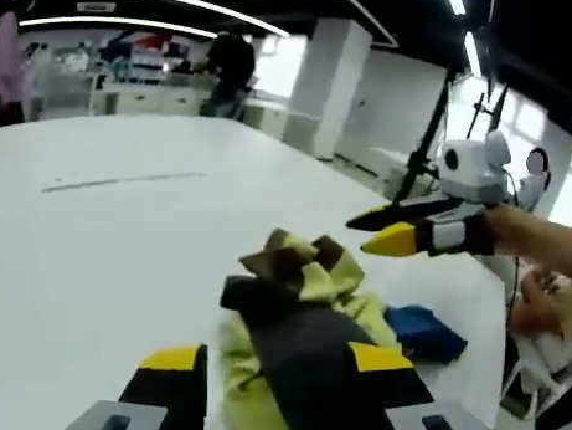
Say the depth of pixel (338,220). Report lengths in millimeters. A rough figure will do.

Roughly 456 mm.

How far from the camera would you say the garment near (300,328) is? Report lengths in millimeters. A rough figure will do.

I'd say 155 mm.

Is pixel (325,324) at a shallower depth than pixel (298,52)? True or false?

true

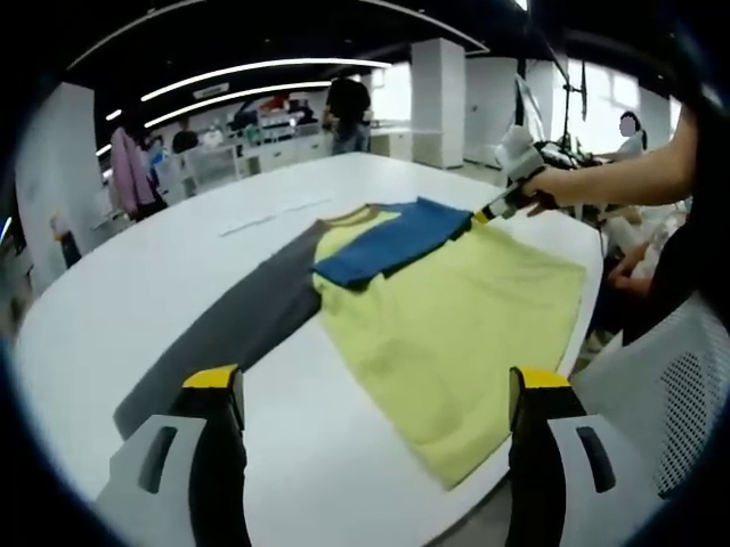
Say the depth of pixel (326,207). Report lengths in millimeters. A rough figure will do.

Roughly 523 mm.

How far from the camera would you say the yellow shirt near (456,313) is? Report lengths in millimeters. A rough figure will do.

I'd say 254 mm.

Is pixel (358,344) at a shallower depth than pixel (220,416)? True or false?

false

